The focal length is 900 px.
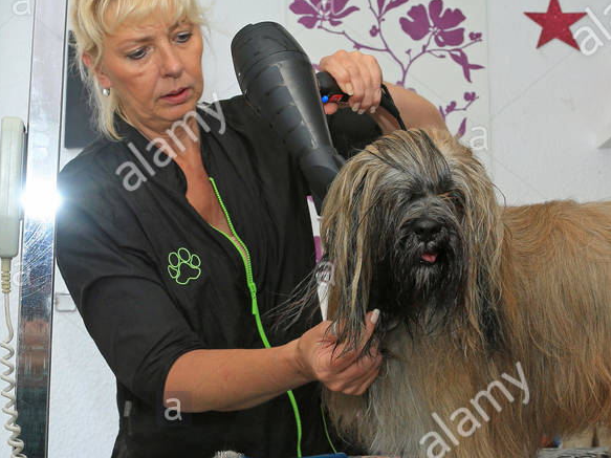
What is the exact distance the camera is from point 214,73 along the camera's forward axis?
3.78 meters

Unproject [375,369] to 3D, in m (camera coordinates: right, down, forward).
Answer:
(0.12, 0.23, 1.51)

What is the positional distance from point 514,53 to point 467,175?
105 inches

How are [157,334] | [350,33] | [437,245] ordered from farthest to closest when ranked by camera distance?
[350,33], [157,334], [437,245]

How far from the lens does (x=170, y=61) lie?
6.94 ft

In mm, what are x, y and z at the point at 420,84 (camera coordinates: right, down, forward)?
(496, -625, 3870)

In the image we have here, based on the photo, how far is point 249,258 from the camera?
212 cm

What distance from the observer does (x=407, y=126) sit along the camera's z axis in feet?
7.18

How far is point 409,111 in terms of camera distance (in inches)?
87.5

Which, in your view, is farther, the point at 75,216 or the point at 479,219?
the point at 75,216

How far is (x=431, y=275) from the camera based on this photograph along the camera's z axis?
142 cm

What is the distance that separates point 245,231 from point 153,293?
1.04 feet

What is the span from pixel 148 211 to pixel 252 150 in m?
0.32

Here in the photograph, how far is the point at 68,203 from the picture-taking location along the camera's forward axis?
2036 millimetres

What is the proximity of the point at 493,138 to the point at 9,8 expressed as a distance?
7.04ft

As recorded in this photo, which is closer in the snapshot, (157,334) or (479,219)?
(479,219)

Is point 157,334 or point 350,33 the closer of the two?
point 157,334

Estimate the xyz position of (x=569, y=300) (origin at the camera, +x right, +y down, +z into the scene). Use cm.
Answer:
(44, 12, 150)

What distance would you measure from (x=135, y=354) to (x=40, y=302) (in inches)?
23.3

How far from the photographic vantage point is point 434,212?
4.62 feet

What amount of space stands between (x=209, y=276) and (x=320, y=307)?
284 millimetres

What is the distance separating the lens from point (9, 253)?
4.16 feet

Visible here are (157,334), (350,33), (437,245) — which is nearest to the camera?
(437,245)
